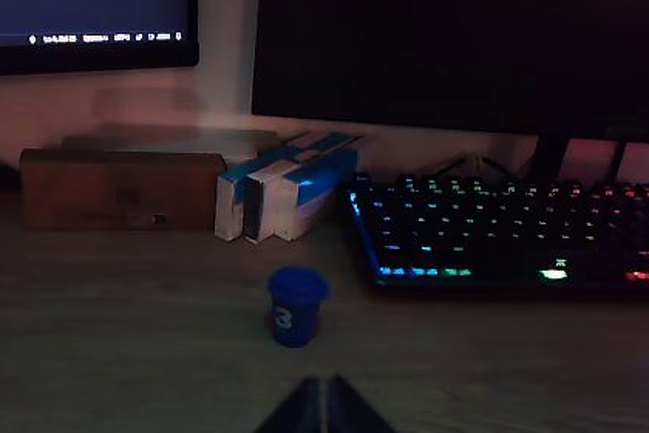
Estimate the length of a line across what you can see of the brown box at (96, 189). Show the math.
Real size ≈ 13.3 cm
Opposite edges: (24, 188), (214, 193)
Size in the image = √((214 - 24)² + (193 - 188)²) = 190 px
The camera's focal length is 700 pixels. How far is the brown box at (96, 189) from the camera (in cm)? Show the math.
Distance from the camera = focal length × real size / size in the image = 700 × 13.3 / 190 = 49.0 cm
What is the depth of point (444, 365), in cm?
41.3
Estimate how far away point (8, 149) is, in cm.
57.9
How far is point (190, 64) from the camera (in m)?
0.536
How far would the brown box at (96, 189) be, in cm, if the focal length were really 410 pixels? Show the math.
Distance from the camera = focal length × real size / size in the image = 410 × 13.3 / 190 = 28.7 cm
